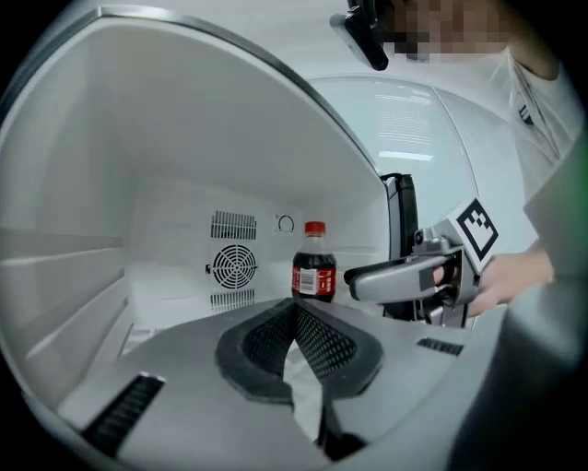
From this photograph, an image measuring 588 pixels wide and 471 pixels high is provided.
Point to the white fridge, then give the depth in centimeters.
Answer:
(182, 166), 14.2 centimeters

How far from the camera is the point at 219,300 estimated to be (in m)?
0.216

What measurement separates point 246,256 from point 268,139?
8.00 inches

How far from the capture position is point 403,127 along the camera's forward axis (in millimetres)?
601

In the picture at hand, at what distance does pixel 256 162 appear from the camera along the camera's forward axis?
15.8 cm

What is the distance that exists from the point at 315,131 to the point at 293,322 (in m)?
0.166

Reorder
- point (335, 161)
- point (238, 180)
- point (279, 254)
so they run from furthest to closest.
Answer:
point (279, 254) > point (238, 180) > point (335, 161)

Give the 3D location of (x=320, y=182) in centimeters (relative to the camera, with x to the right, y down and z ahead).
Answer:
(4.2, -8.6, 21.2)

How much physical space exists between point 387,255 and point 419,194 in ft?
2.096

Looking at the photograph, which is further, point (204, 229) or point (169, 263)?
point (204, 229)

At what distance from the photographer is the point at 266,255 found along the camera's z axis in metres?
0.290

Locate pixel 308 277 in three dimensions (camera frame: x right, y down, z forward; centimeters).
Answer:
(1.7, 5.2, 16.6)

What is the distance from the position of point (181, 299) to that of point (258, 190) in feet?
0.742

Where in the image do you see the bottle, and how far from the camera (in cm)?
(314, 268), 16.5 cm

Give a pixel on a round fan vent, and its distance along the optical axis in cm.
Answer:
[236, 266], 24.0 cm

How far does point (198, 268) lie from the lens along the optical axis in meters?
0.198

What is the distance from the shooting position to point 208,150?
124 mm

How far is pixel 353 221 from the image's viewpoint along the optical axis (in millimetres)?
263

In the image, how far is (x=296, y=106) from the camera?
0.278ft

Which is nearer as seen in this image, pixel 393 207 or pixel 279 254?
pixel 393 207
